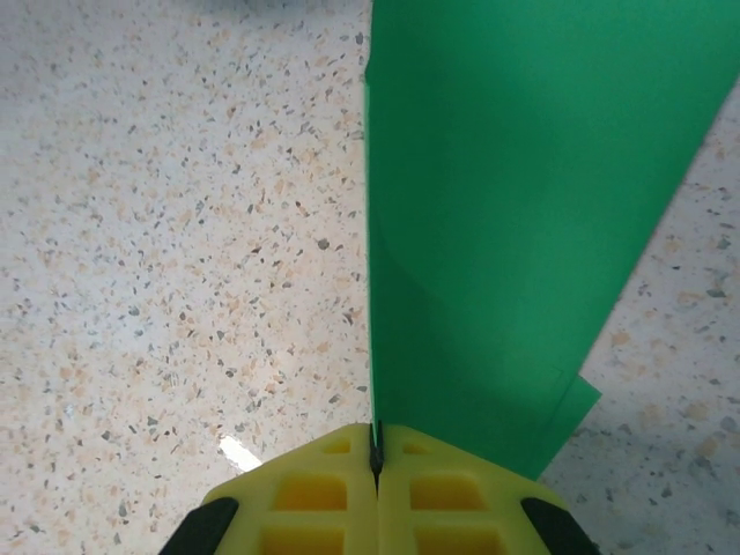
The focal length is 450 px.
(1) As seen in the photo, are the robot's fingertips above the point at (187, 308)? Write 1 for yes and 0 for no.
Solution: 0
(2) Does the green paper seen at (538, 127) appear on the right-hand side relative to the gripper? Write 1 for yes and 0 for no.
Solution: 1
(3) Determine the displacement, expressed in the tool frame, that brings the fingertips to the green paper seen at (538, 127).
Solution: right: 1.7 inches; up: 2.2 inches; forward: 2.3 inches
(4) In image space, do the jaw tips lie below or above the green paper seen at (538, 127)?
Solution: below
